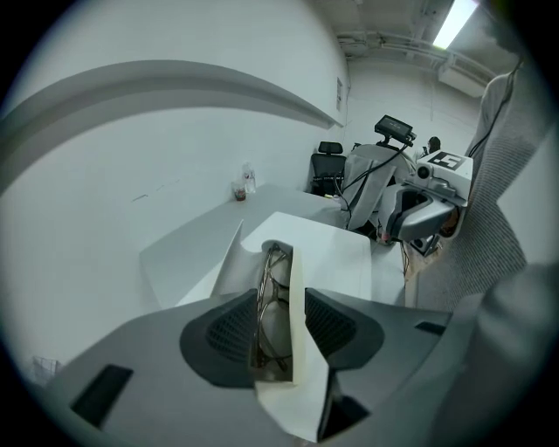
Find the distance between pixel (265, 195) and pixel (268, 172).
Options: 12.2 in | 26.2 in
12.2 in
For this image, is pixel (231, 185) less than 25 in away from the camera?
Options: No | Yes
No
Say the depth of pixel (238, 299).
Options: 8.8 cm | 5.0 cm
8.8 cm
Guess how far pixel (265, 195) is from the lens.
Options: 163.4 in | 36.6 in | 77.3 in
36.6 in
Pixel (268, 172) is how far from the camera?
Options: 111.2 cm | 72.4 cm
111.2 cm
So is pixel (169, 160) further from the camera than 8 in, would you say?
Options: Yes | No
Yes
